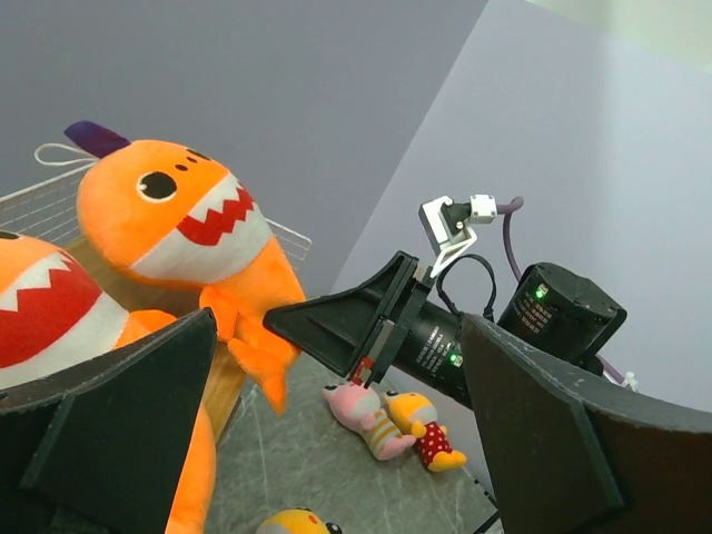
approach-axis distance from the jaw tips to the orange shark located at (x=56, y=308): 33 millimeters.
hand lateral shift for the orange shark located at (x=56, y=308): Left 136 millimeters.
